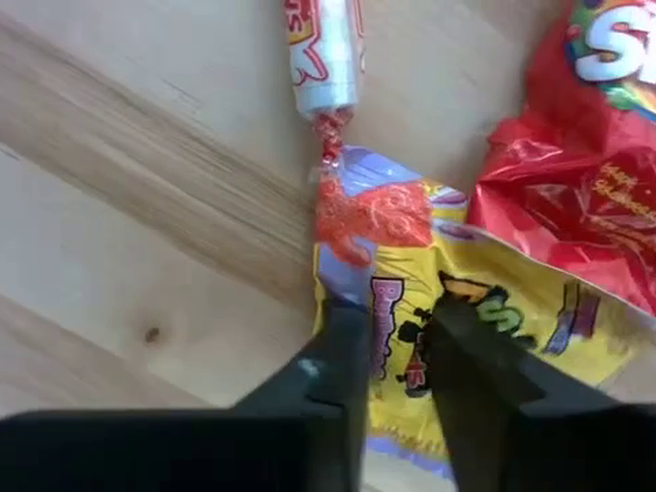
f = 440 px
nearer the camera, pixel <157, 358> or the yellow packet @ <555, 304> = yellow packet @ <555, 304>
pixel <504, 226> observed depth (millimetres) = 84
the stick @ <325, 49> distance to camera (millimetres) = 83
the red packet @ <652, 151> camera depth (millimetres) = 74
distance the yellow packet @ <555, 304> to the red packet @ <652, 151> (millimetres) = 35
